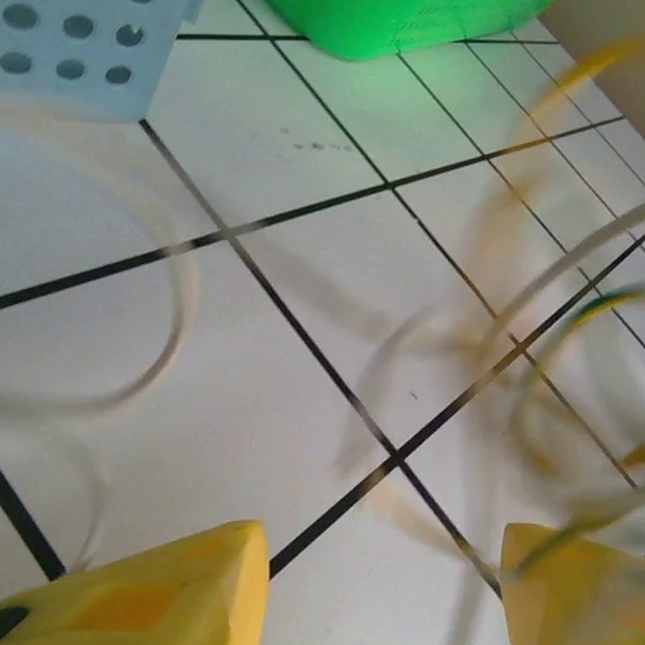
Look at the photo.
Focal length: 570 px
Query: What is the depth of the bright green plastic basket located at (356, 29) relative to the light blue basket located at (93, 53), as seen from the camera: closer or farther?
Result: Farther.
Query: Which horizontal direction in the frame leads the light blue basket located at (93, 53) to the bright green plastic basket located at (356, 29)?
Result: Right.
